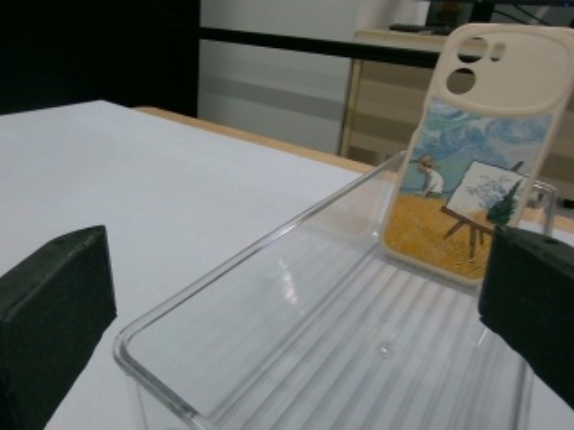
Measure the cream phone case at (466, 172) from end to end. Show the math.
Actual size ≈ 16.5 cm
Opposite edges: (428, 267), (525, 26)
Apparent size = √((525 - 428)² + (267 - 26)²) = 260 px
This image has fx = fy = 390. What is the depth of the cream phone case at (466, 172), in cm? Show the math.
Distance from the camera = focal length × actual size / apparent size = 390 × 16.5 / 260 = 24.8 cm
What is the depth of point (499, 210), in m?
0.25
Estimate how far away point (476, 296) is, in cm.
25.0
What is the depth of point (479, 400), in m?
0.18
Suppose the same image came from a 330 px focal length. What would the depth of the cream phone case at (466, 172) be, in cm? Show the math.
Distance from the camera = focal length × actual size / apparent size = 330 × 16.5 / 260 = 20.9 cm
